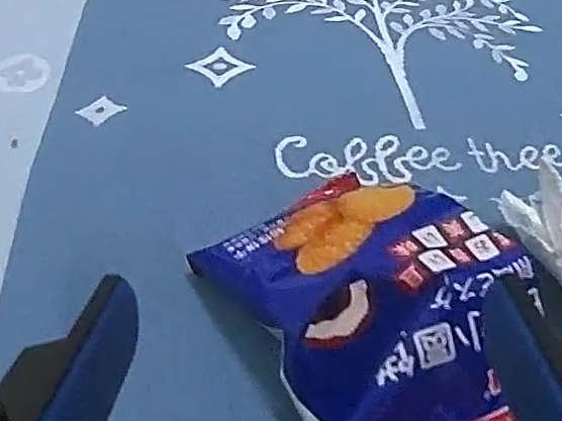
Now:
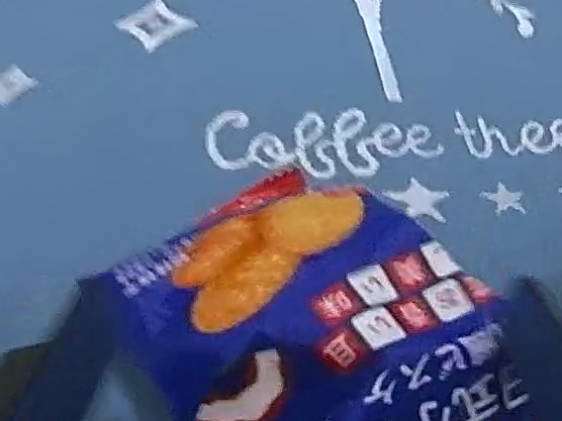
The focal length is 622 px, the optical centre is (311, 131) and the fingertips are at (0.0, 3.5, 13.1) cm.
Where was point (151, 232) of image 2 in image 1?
[246, 219]
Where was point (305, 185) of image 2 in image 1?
[362, 185]
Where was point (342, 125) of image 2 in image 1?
[381, 147]
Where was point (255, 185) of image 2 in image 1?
[321, 186]
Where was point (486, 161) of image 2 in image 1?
[494, 174]
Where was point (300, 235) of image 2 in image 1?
[370, 210]
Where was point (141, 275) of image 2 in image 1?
[246, 244]
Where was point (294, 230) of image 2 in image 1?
[365, 208]
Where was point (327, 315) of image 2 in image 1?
[400, 255]
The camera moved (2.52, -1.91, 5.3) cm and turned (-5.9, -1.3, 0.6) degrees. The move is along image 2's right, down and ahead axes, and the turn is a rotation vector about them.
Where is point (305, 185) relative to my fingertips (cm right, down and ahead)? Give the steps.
In image 1: (362, 185)
Lens distortion: small
Corrected for the turn = (362, 185) rotated by (5.9, 1.3, -0.6) degrees = (376, 120)
Disparity in x = 376 - 305 = 71 px
Pixels from centre = 376 - 311 = 65 px
Depth = (focal length · move right - pixels from centre · move ahead) / disparity = (622 · 2.52 - 65 · 5.3) / 71 = (1567.44 - 344.5) / 71 = 1222.94 / 71 = 17.2 cm
Right of the camera = (x - centre x) · depth / focal length = (305 - 311) · 17.2 / 622 = -0.2 cm
Down from the camera = (y - centre y) · depth / focal length = (185 - 131) · 17.2 / 622 = 1.5 cm
Offset = (right, down, depth) - fingertips = (-0.2, 1.5, 17.2) - (0.0, 3.5, 13.1) = (-0.2, -2.0, 4.1) cm
Would the fingertips close on that exact spot? no
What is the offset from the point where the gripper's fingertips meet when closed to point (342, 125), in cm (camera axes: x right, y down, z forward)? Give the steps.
In image 1: (381, 147)
Lens distortion: small
Corrected for the turn = (381, 147) rotated by (5.9, 1.3, -0.6) degrees = (395, 82)
Disparity in x = 395 - 342 = 53 px
Pixels from centre = 395 - 311 = 84 px
Depth = (focal length · move right - pixels from centre · move ahead) / disparity = (622 · 2.52 - 84 · 5.3) / 53 = (1567.44 - 445.2) / 53 = 1122.24 / 53 = 21.2 cm
Right of the camera = (x - centre x) · depth / focal length = (342 - 311) · 21.2 / 622 = 1.1 cm
Down from the camera = (y - centre y) · depth / focal length = (125 - 131) · 21.2 / 622 = -0.2 cm
Offset = (right, down, depth) - fingertips = (1.1, -0.2, 21.2) - (0.0, 3.5, 13.1) = (1.1, -3.7, 8.1) cm
Would the fingertips close on that exact spot? no
